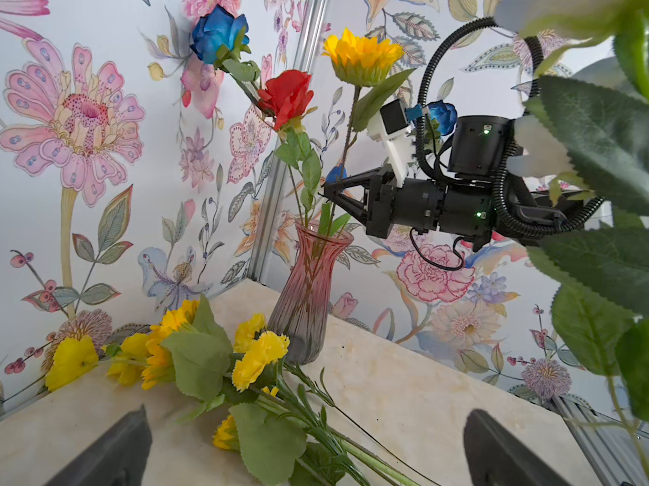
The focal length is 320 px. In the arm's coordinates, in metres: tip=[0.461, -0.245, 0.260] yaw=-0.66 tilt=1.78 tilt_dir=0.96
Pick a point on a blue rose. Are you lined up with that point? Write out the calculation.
Blue rose: at (219, 32)
Spot straight below the gripper: below the image
Gap right in the image ~ -0.155 m
Gap up in the image ~ 0.366 m
Image right, in the arm's axes = (cos(yaw), sin(yaw)) = (cos(-0.66), sin(-0.66)) = (0.790, -0.613)
Image up, in the arm's axes = (-sin(yaw), cos(yaw)) = (0.613, 0.790)
Move = gap right * image right + gap up * image up = -0.155 * (0.790, -0.613) + 0.366 * (0.613, 0.790) = (0.102, 0.384) m
New position = tip + move = (0.461, -0.245) + (0.102, 0.384) = (0.563, 0.139) m
Length of the move = sqrt(0.102**2 + 0.384**2) = 0.397 m
Lined up (within 0.02 m)? 0.397 >= 0.02, so no
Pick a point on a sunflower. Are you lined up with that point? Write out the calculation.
Sunflower: at (363, 58)
Spot straight below the gripper: below the image
Gap right in the image ~ 0.014 m
Gap up in the image ~ 0.278 m
Image right, in the arm's axes = (cos(yaw), sin(yaw)) = (cos(-0.66), sin(-0.66)) = (0.790, -0.613)
Image up, in the arm's axes = (-sin(yaw), cos(yaw)) = (0.613, 0.790)
Move = gap right * image right + gap up * image up = 0.014 * (0.790, -0.613) + 0.278 * (0.613, 0.790) = (0.181, 0.211) m
New position = tip + move = (0.461, -0.245) + (0.181, 0.211) = (0.642, -0.034) m
Length of the move = sqrt(0.181**2 + 0.211**2) = 0.278 m
Lined up (within 0.02 m)? 0.278 >= 0.02, so no
